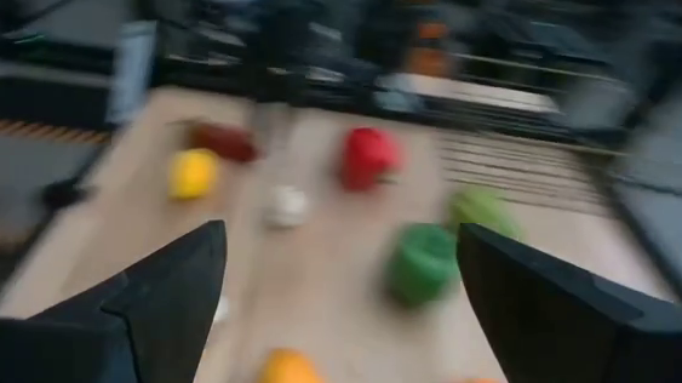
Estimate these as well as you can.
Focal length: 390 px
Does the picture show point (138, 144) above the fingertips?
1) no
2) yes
2
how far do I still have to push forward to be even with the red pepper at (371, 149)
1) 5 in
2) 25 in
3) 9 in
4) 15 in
4
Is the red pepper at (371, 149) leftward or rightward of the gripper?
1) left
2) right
2
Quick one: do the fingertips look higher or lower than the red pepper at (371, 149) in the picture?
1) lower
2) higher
1
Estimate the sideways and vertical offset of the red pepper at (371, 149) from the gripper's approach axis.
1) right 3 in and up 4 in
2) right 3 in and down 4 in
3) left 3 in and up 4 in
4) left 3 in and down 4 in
2
